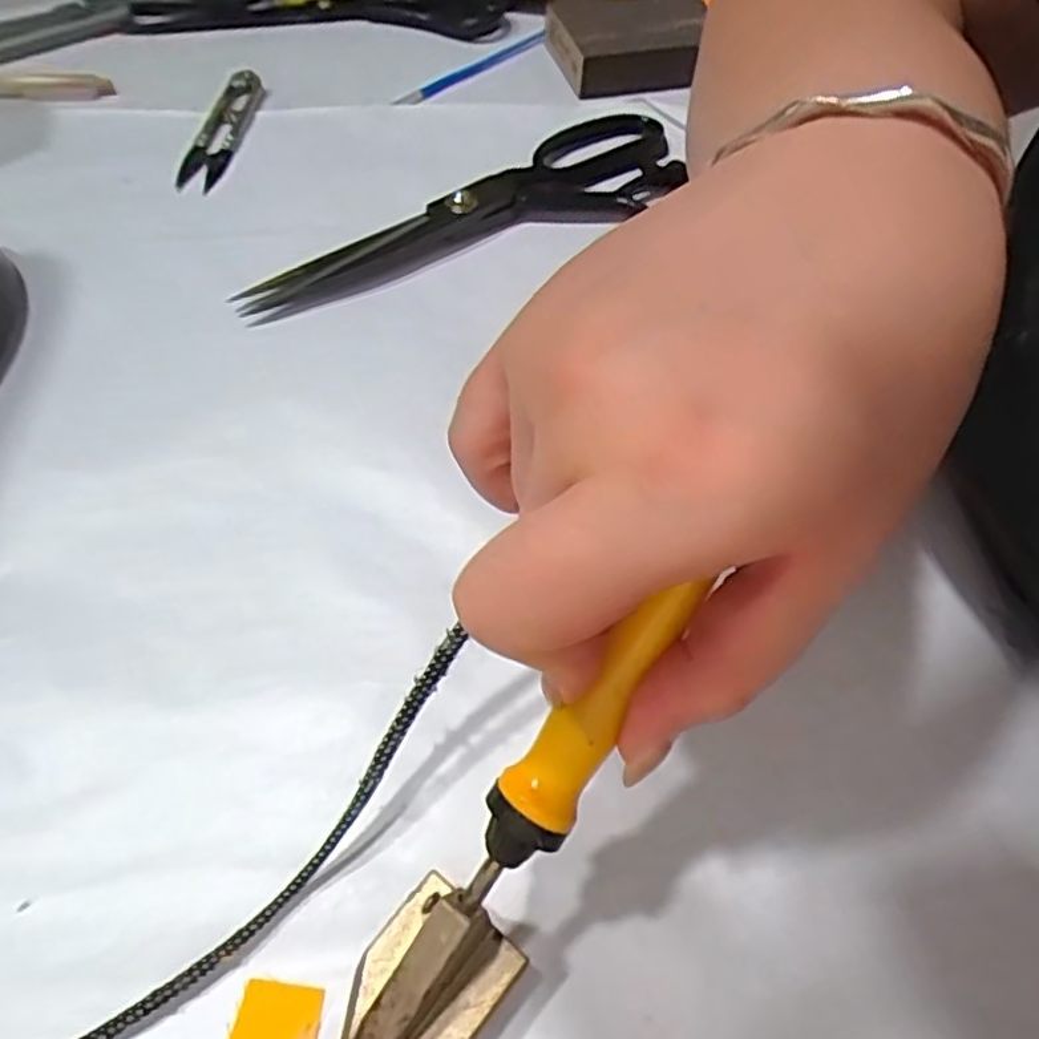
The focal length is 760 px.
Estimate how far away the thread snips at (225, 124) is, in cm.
41.7
